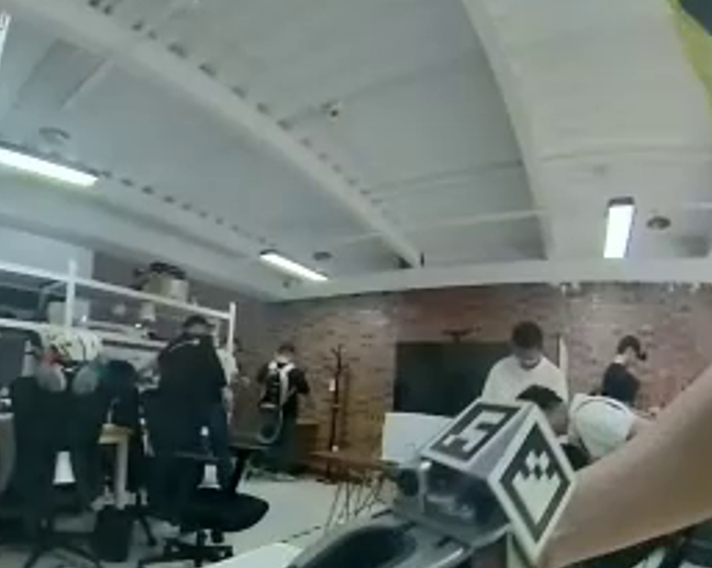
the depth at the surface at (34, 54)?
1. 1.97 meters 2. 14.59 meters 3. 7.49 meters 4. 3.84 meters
1.
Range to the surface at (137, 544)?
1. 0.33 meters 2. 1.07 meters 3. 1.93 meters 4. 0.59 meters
3.
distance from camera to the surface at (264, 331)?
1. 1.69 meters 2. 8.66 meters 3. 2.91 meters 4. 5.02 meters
4.
